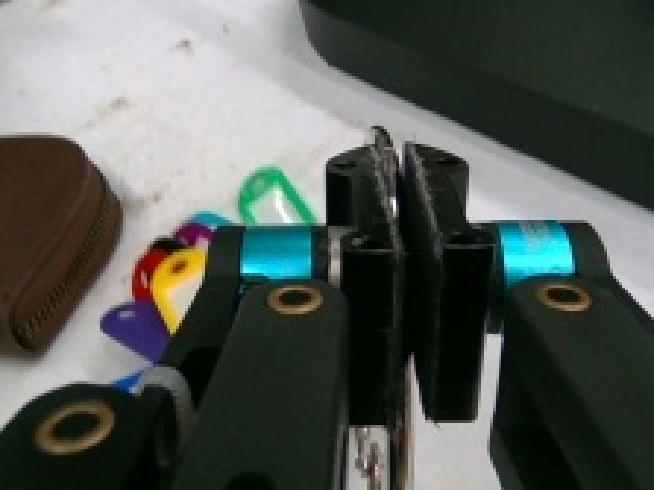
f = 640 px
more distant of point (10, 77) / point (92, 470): point (10, 77)
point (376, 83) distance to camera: 0.269 m
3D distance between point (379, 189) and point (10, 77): 0.312 m
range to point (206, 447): 0.054 m
